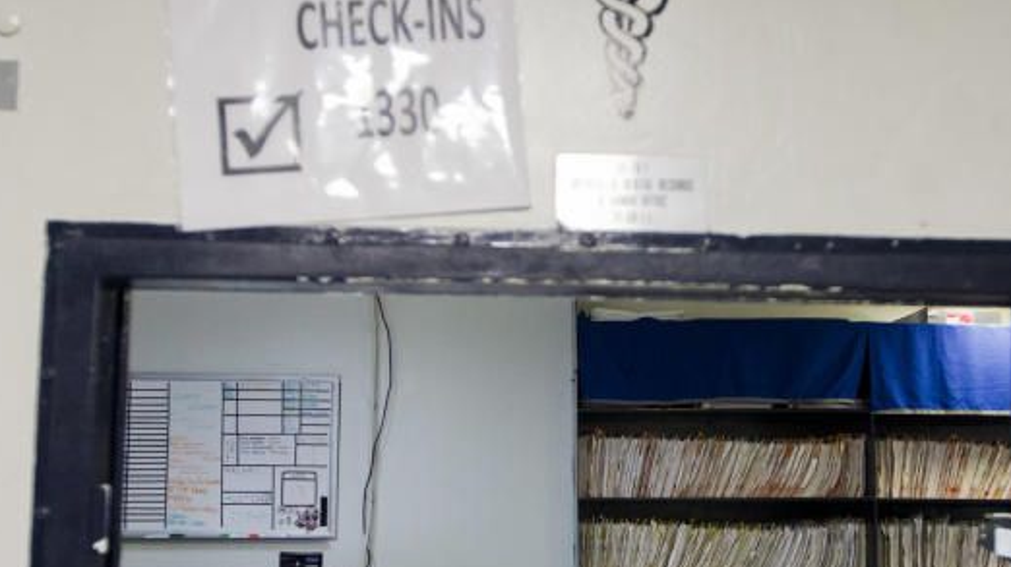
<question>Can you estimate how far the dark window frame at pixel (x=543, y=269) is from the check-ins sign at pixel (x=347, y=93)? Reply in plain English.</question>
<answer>About 0.234 metres, straight-line.</answer>
